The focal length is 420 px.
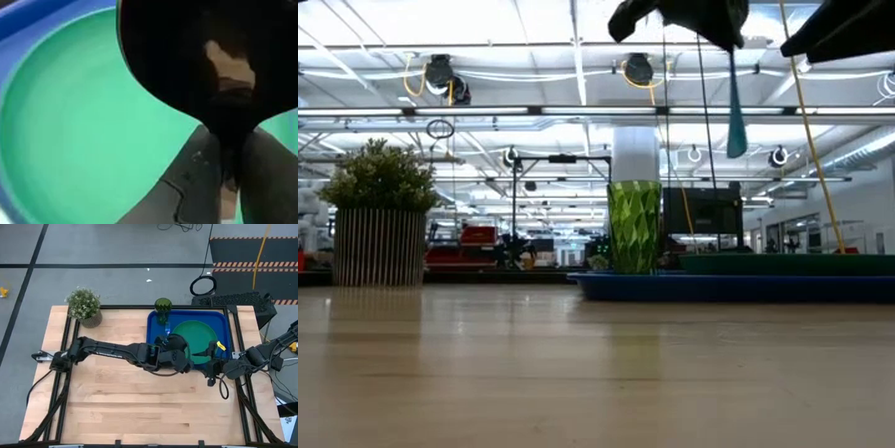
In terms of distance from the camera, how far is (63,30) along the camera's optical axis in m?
0.40

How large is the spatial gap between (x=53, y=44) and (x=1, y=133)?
0.323 ft

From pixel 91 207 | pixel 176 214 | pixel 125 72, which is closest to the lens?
pixel 176 214

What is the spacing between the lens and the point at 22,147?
358mm

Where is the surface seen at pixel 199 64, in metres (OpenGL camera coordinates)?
(0.012, 0.011, -0.099)

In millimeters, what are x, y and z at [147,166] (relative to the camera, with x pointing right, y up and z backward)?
(0, -45, -363)

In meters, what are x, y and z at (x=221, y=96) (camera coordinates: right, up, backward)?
(0.018, 0.004, -0.101)

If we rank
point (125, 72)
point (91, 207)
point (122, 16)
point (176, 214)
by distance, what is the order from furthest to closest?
point (125, 72) > point (91, 207) > point (122, 16) > point (176, 214)

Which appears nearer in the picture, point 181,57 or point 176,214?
point 176,214

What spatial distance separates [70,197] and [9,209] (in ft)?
0.17

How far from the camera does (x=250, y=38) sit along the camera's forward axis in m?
0.10

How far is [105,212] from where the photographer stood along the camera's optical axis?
340 mm

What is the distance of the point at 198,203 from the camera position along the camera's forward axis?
0.07 m

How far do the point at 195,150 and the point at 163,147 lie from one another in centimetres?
28.7

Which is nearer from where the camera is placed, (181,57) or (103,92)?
(181,57)

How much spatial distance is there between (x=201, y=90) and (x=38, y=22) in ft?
1.29

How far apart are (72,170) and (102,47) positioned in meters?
0.12

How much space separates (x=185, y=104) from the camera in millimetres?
102

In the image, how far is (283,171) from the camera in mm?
74

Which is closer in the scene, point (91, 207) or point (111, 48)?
point (91, 207)

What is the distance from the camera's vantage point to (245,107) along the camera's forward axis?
3.97 inches

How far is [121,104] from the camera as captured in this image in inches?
15.52

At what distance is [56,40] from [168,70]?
0.32m
